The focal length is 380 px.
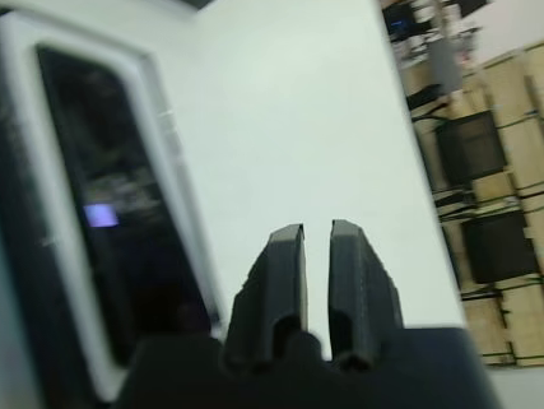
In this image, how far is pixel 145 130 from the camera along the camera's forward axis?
128mm

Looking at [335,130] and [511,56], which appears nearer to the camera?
[335,130]

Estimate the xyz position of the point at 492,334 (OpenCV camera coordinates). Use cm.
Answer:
(144.5, 84.7, 227.4)

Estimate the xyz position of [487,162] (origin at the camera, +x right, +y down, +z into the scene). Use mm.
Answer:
(1358, -271, 2305)

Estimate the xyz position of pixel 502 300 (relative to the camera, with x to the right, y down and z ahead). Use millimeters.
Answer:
(1499, 615, 2271)

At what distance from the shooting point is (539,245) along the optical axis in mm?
2204

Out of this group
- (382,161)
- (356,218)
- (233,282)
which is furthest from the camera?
(382,161)

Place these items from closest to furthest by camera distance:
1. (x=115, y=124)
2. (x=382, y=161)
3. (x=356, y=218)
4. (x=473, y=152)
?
(x=115, y=124) → (x=356, y=218) → (x=382, y=161) → (x=473, y=152)

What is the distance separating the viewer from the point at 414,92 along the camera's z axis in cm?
224.5

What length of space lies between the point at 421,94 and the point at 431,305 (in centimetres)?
205.2

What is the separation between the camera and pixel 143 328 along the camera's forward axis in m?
0.10

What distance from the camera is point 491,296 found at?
7.429ft

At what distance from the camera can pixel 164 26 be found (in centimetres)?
19.1

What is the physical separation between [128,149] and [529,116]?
306.5 centimetres

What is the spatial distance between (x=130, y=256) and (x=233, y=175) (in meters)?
0.10

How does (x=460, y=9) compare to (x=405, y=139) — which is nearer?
(x=405, y=139)

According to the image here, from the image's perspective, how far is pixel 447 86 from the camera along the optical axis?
85.97 inches

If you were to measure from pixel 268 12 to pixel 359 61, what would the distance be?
0.20 m

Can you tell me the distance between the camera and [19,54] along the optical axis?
0.10 meters

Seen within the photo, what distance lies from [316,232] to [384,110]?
0.979ft

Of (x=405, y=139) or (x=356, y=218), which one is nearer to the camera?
(x=356, y=218)

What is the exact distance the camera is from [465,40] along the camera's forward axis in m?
3.54

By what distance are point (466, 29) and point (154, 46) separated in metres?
4.21
